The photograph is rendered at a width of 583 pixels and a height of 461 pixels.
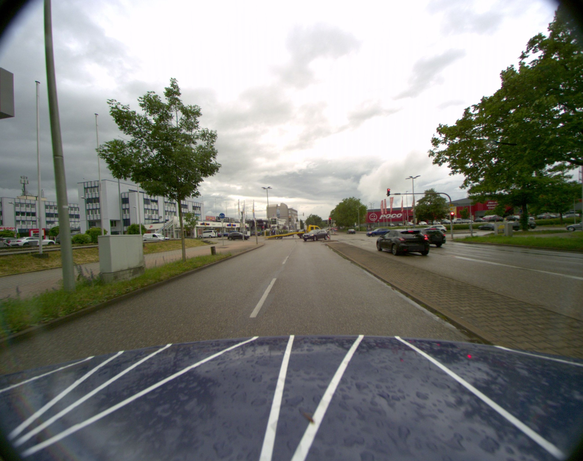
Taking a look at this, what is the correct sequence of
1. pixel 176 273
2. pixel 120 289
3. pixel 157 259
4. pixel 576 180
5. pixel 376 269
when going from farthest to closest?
pixel 576 180
pixel 157 259
pixel 376 269
pixel 176 273
pixel 120 289

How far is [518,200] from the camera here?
2653cm

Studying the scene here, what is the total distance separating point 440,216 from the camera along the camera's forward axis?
44.5 metres

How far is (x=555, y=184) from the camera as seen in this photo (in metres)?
22.8

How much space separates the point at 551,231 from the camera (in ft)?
76.7

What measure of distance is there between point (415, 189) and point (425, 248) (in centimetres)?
3145

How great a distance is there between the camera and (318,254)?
14.1 meters

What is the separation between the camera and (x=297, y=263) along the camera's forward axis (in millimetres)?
10357

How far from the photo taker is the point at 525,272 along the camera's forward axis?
7.00m

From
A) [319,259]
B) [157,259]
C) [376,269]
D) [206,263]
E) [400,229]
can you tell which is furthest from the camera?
[400,229]

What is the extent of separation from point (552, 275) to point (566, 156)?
539 centimetres

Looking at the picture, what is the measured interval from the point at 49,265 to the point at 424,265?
17171mm

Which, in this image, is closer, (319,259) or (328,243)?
(319,259)

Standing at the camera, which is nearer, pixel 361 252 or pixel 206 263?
pixel 206 263

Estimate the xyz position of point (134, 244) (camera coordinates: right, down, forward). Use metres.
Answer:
(-4.86, 0.36, 6.28)

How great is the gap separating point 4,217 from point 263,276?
11504 centimetres

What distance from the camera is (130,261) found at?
6.08 m

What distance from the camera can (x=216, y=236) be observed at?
5383 centimetres

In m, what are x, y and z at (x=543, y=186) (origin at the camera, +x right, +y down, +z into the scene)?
(25.87, -4.78, 21.15)

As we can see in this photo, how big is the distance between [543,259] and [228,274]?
46.4 ft

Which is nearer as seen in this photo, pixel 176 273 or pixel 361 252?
pixel 176 273

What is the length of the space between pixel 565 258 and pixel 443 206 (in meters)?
38.8

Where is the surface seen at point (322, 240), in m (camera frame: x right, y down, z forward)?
(4.47, 1.07, 30.28)
